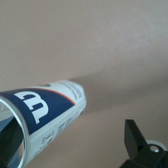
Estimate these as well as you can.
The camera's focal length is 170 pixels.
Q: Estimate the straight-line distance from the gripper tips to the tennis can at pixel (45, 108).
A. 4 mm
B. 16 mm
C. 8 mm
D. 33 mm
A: D.
